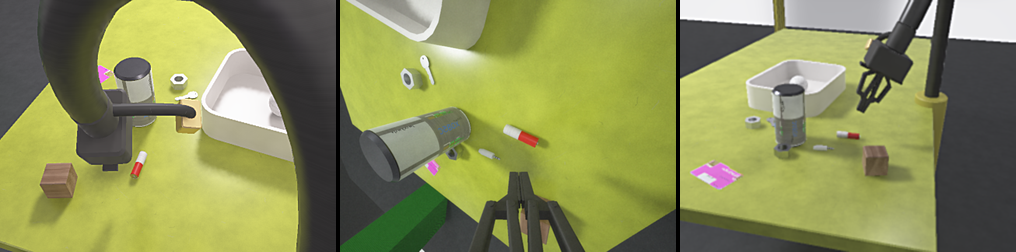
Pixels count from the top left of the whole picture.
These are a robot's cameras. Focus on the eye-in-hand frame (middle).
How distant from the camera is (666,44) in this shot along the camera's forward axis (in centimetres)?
11.0

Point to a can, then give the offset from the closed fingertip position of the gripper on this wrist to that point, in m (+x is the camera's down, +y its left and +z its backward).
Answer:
[413, 142], offset (-0.031, 0.117, -0.020)

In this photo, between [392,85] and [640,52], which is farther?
[392,85]

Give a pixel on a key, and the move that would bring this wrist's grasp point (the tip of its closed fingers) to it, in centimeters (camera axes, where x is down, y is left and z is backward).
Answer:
(426,66), offset (-15.2, 14.9, -9.7)

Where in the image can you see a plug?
(488,154)

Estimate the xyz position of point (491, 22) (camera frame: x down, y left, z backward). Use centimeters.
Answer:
(-12.6, 2.0, -16.4)

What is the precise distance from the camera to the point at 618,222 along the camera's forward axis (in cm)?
18.0

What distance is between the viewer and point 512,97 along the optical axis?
0.606ft

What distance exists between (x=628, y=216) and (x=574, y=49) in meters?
0.21

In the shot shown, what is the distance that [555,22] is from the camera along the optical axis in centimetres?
13.7

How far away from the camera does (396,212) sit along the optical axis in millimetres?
1436

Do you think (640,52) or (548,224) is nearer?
(640,52)

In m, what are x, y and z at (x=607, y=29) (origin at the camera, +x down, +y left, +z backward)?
(-0.087, -0.091, -0.122)

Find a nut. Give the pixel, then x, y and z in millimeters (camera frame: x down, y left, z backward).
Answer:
(458, 153), at (51, 95, -255)

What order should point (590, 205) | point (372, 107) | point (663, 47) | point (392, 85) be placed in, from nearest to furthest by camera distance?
1. point (663, 47)
2. point (590, 205)
3. point (392, 85)
4. point (372, 107)

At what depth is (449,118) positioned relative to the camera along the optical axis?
20.3 centimetres

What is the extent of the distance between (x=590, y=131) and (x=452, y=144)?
18.8 cm

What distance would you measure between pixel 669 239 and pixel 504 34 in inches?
52.57

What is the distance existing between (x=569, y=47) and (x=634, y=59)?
0.06m

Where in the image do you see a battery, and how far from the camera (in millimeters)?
[521,135], 184 millimeters

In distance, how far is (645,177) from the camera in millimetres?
149

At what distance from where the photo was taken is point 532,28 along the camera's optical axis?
5.79 inches
